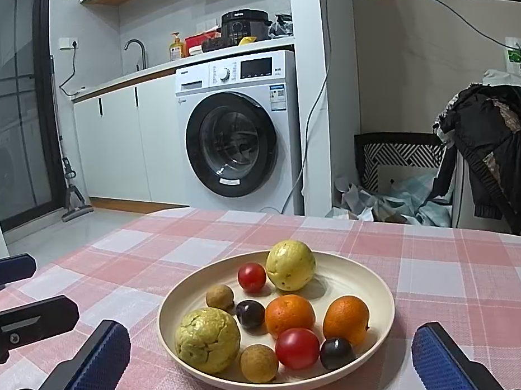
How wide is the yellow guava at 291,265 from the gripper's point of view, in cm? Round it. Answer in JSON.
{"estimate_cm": 5}
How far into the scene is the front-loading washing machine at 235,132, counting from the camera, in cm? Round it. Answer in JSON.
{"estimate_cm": 162}
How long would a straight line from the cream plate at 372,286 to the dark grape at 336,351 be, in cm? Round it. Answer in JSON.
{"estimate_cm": 10}
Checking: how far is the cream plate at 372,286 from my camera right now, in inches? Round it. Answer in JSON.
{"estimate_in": 12}
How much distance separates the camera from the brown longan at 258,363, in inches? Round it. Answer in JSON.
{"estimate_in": 8}
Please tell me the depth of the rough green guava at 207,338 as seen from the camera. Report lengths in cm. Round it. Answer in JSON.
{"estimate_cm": 21}
